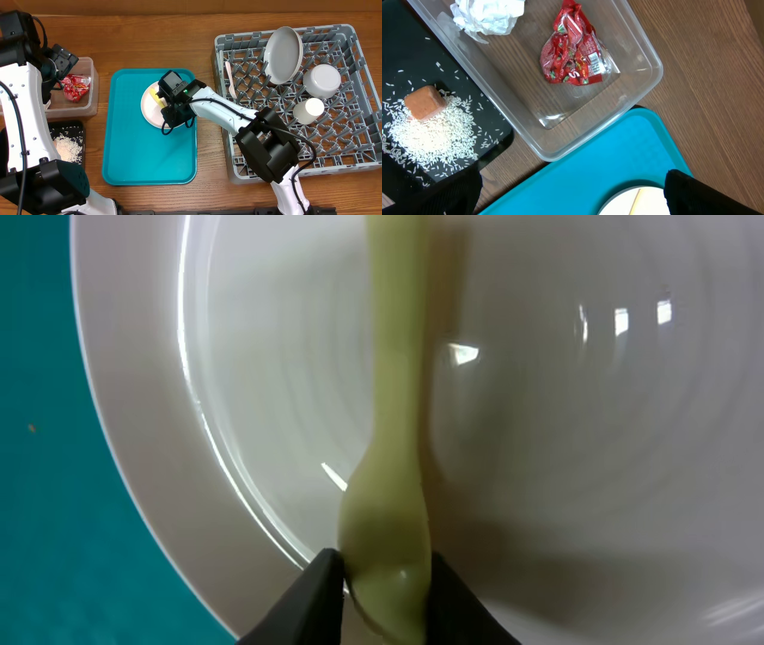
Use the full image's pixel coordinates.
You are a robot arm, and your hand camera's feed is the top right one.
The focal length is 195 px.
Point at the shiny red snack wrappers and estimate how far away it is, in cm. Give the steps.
Position in the image: (572, 55)
Opposite edges: (540, 59), (595, 35)
Span in pixels = sqrt((595 - 540)**2 + (59 - 35)**2) = 60 px
Actual span ~ 9.1 cm
Distance = focal length * actual span / span in pixels = 195 * 9.1 / 60 = 29.6 cm
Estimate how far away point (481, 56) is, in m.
0.281
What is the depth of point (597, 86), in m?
0.325
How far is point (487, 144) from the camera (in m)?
0.305
